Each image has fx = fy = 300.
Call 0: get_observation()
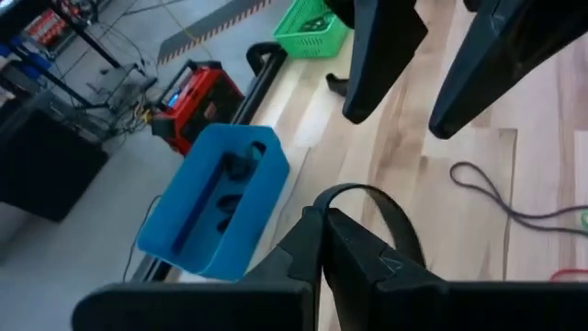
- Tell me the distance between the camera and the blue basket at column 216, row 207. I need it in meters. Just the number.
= 0.41
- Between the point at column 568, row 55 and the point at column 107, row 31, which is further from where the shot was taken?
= point at column 107, row 31
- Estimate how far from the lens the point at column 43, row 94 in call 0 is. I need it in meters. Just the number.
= 2.19
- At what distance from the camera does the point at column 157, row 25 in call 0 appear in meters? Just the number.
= 3.61
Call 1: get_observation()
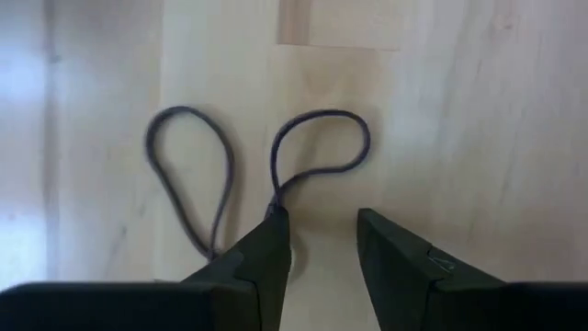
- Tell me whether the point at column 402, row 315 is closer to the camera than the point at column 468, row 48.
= Yes
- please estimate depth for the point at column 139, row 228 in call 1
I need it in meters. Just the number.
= 0.12
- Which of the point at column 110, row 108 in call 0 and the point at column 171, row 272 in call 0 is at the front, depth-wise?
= point at column 171, row 272 in call 0
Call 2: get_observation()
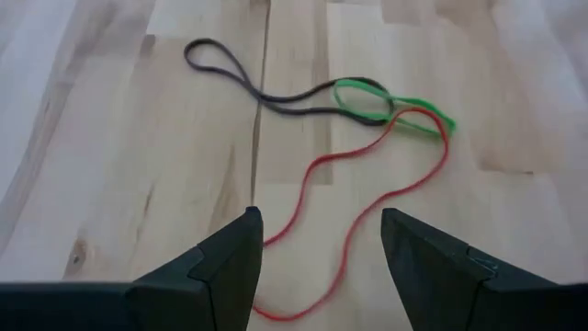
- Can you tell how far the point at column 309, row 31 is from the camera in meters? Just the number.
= 0.22
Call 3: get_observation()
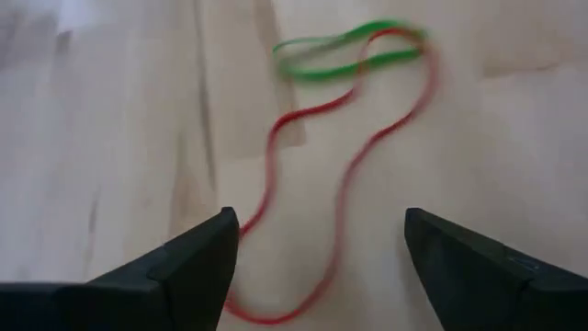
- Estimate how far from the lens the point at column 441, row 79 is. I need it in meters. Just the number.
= 0.14
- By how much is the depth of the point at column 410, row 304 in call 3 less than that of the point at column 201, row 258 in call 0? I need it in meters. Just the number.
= 0.27
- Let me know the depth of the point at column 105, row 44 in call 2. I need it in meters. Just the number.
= 0.20
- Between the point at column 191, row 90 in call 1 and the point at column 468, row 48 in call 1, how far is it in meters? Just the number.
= 0.10
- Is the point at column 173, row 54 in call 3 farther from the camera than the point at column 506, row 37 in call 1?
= Yes
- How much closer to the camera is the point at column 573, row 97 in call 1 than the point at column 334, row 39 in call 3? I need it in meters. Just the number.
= 0.06
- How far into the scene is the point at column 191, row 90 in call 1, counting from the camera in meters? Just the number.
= 0.11
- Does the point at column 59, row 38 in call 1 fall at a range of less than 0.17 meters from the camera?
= Yes
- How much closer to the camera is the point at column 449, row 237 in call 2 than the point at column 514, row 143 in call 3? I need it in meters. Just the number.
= 0.05
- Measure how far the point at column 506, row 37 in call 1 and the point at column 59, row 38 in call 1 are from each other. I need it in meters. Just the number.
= 0.16
